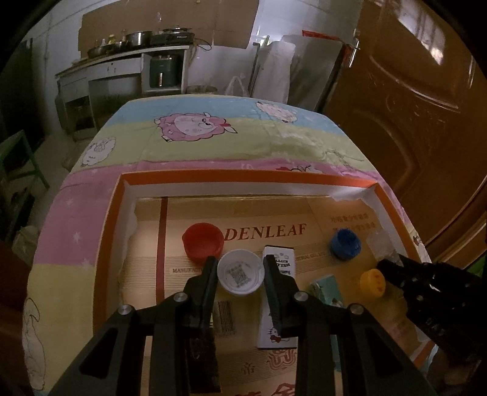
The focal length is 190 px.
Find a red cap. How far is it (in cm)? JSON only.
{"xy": [202, 242], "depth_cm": 13.2}
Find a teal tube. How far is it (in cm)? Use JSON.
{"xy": [326, 288], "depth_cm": 12.1}
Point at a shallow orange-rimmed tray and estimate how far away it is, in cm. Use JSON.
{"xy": [243, 176], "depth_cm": 16.4}
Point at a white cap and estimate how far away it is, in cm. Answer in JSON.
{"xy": [240, 272], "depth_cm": 11.5}
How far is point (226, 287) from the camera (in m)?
0.11
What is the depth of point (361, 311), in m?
0.06
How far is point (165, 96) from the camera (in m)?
0.35
